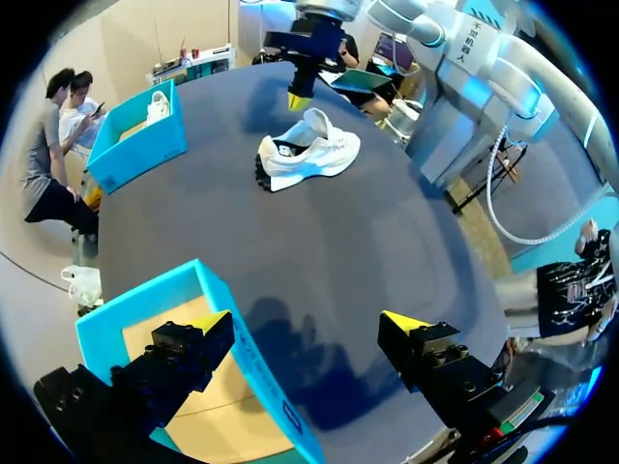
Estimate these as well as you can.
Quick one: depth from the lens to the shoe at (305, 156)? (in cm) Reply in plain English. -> About 40.1 cm.
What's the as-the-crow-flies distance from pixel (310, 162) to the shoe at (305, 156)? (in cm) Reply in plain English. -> They're about 2.7 cm apart.
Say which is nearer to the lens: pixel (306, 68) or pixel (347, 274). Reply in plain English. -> Closer: pixel (306, 68)
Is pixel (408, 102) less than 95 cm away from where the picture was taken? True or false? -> false
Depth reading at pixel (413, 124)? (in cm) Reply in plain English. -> Around 142.2 cm.
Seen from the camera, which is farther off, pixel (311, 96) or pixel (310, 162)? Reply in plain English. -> That would be pixel (310, 162).
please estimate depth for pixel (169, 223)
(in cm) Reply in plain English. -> That's 39.1 cm.
